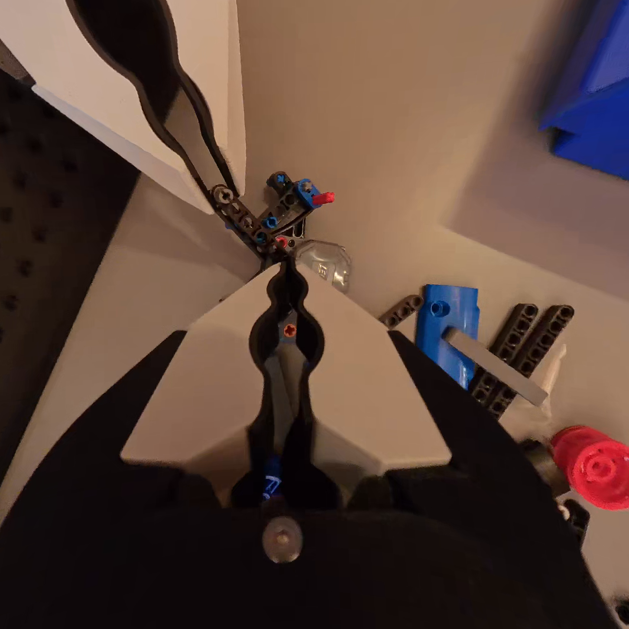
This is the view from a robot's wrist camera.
[INFO] range the surface at (223,21) to the surface at (273,424): 178 millimetres.
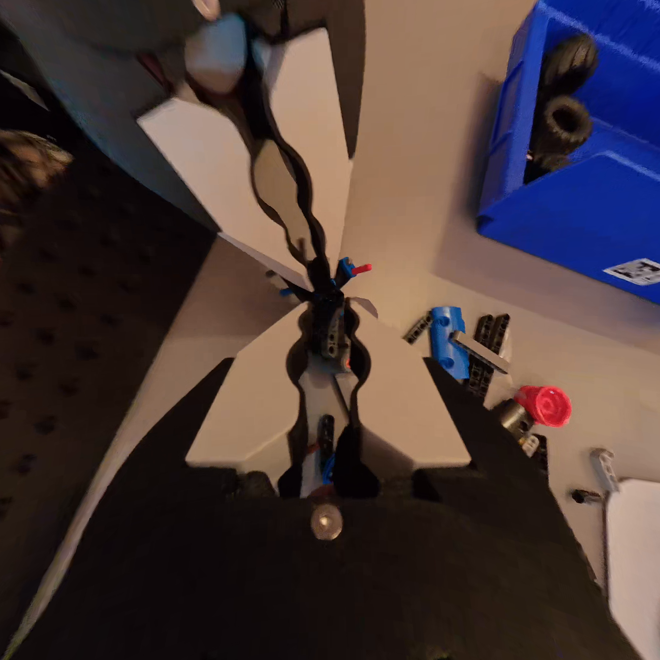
[INFO] range the surface at (117,204) to the surface at (577,364): 374 millimetres.
